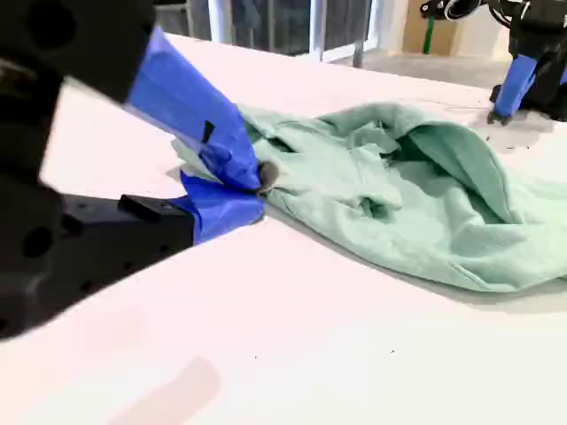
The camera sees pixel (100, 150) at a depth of 31.5 centimetres.
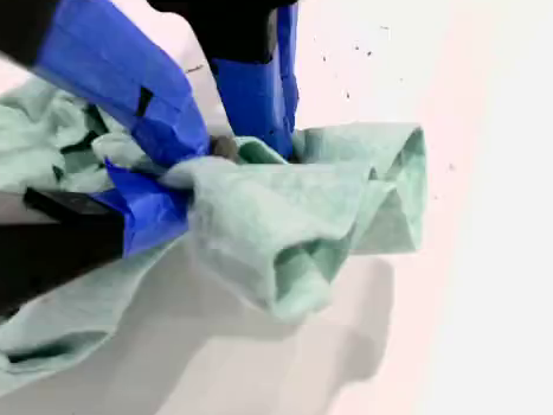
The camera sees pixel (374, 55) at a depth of 28.4 centimetres.
